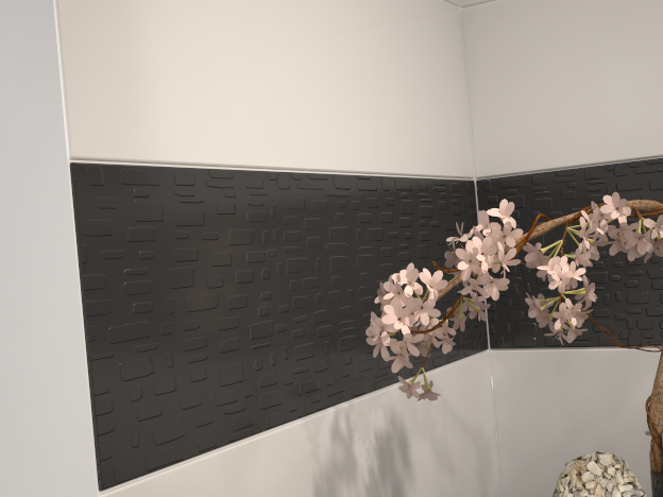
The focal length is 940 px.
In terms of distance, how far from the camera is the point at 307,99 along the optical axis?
1.11 m

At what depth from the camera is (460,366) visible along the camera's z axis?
1442 mm

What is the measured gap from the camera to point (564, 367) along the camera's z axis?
1.49m

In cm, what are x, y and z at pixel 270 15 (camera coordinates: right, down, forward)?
(-7, -26, 106)

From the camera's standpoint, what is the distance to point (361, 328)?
118cm

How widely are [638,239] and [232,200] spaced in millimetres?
487

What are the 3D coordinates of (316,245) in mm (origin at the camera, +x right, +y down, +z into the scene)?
(-18, -3, 1104)

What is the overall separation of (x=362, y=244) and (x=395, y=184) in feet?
0.44

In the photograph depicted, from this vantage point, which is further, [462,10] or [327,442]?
[462,10]

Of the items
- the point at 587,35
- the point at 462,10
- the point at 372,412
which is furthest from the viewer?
the point at 462,10

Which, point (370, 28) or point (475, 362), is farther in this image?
point (475, 362)

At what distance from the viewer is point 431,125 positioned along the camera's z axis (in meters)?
1.42

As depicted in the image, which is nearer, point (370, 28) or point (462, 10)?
point (370, 28)

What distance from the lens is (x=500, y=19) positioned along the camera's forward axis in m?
1.52

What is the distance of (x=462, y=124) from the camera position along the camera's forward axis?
1.52 meters

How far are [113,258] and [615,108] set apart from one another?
903mm

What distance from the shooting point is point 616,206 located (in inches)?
43.8

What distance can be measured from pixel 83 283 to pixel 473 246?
446mm

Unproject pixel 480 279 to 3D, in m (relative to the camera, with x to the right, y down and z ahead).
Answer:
(0.16, 0.03, 1.04)

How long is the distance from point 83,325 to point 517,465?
96 cm

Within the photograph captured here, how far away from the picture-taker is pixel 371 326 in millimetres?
1012

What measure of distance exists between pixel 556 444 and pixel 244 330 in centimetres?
73

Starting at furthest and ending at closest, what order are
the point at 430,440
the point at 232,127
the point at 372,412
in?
1. the point at 430,440
2. the point at 372,412
3. the point at 232,127
